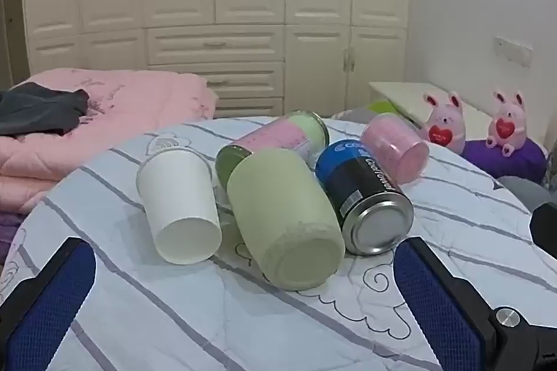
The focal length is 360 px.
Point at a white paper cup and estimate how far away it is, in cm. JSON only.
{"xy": [180, 208], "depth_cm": 26.8}
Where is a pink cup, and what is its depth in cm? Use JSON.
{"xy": [393, 146], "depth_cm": 38.4}
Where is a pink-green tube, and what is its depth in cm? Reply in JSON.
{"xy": [283, 133], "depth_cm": 37.9}
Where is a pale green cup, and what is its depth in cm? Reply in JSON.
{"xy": [285, 221], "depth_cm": 24.2}
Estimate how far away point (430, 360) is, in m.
0.176
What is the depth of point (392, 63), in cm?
211.3
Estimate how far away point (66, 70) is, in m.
1.574
